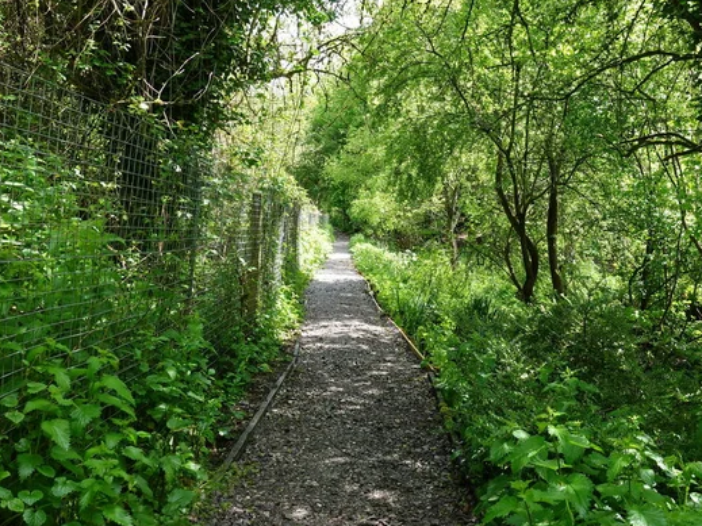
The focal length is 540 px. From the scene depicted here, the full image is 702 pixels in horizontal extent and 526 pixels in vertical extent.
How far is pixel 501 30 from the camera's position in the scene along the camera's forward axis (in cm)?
752

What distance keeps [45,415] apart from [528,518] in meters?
2.24

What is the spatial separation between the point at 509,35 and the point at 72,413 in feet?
21.8

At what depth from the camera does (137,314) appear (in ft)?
12.8

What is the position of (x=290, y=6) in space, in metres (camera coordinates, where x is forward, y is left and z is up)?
(7.13, 0.81, 3.40)

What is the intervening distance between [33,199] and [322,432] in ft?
11.3

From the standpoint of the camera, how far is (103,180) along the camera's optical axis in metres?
3.84

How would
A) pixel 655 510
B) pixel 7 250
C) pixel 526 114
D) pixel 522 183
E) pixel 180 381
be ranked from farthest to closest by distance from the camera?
pixel 522 183, pixel 526 114, pixel 180 381, pixel 7 250, pixel 655 510

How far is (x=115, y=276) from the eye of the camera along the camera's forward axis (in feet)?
11.6

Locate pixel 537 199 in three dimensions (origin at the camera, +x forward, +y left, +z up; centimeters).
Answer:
(1081, -373, 127)

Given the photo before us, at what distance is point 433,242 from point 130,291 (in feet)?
48.2

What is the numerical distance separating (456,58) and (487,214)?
14.4ft

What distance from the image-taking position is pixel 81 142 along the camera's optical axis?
11.6 feet

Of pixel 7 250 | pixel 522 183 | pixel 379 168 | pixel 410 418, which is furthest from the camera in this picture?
pixel 379 168

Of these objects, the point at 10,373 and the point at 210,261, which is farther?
the point at 210,261

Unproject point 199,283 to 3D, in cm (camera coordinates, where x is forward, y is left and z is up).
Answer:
(557, 157, -21)

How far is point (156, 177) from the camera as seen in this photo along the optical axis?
14.9 feet

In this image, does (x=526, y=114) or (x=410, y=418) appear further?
(x=526, y=114)

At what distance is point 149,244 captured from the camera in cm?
451

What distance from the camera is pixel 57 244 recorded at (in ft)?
9.86

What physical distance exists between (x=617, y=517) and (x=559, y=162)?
777 centimetres

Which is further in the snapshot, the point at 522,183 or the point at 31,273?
the point at 522,183

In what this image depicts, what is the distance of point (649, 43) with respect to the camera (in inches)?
303
